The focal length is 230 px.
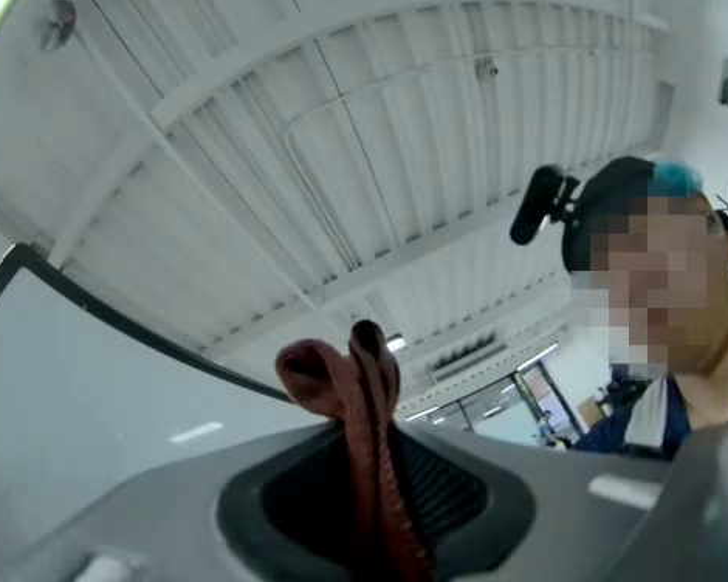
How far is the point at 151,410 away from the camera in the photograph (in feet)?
3.909

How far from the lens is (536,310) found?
10.633 feet

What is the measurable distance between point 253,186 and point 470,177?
140.9 cm

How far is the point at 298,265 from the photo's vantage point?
1.645 m

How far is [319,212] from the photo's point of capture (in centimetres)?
144.0

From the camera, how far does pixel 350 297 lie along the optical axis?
1.684 metres

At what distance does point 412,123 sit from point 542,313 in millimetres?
3758

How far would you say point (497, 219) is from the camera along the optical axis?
62.77 inches

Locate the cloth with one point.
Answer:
(363, 424)

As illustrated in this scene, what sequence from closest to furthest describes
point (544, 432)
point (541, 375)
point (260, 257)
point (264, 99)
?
point (264, 99), point (260, 257), point (544, 432), point (541, 375)

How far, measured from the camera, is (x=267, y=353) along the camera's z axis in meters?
2.154

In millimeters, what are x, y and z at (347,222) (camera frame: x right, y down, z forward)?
(-106, -457, 1531)

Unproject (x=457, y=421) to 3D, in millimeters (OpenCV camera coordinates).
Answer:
(2021, 2776, 4396)

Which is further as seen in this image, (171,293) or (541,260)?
(541,260)

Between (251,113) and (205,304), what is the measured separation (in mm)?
1354

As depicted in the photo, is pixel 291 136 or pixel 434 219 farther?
pixel 434 219

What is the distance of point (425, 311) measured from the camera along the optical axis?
238.9 centimetres

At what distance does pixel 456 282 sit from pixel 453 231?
0.685 metres
